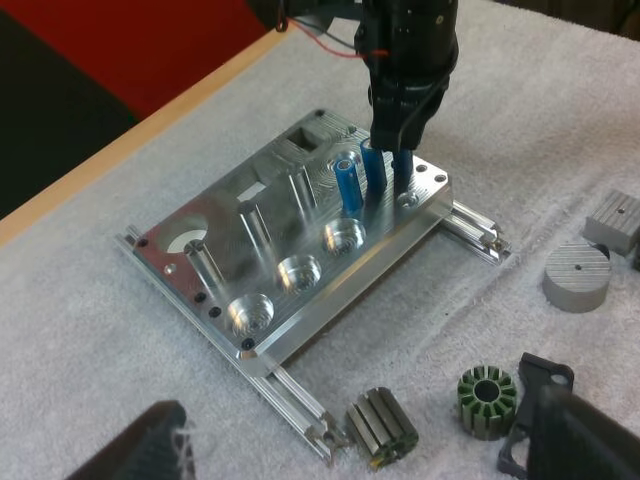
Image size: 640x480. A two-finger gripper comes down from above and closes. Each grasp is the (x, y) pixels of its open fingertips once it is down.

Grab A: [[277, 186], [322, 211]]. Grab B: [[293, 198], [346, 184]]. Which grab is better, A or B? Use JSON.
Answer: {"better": "A", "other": "blocked"}

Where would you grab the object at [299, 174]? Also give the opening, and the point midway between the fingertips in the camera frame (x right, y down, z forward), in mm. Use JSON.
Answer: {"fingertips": [[283, 209], [322, 181]], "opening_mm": 44, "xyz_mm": [-26, -50, 540]}

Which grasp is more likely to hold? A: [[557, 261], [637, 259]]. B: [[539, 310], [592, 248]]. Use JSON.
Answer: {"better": "B", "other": "finger_hits_object"}

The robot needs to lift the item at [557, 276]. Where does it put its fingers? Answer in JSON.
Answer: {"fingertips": [[530, 275], [621, 291]]}

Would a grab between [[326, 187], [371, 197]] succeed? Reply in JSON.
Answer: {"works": true}

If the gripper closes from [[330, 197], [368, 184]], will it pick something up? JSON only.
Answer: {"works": true}

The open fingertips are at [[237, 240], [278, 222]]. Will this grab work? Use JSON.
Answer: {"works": true}

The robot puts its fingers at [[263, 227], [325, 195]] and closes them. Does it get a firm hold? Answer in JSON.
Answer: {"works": false, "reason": "finger_hits_object"}

